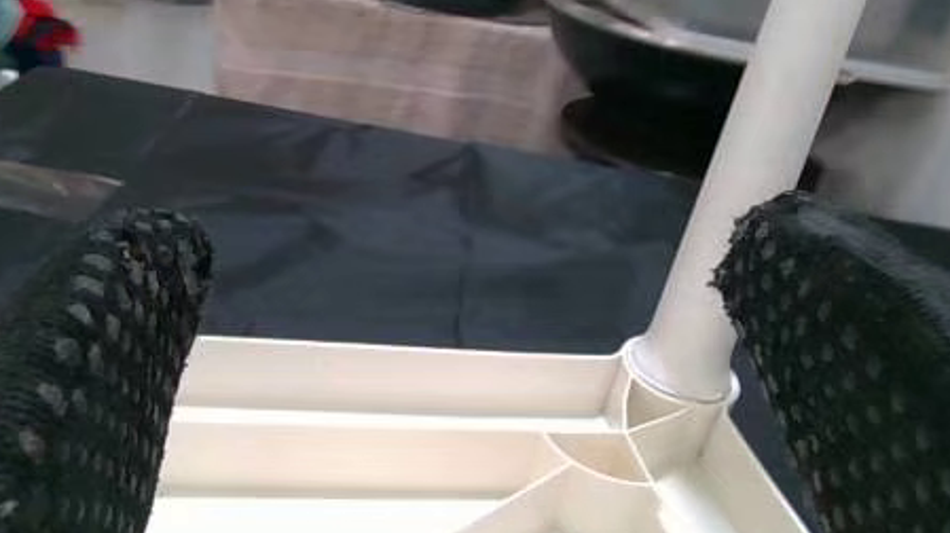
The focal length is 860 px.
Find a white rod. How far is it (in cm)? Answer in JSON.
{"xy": [680, 358], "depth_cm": 37.5}
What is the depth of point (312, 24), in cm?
116.0
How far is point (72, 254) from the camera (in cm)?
8.2
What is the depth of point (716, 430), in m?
0.368
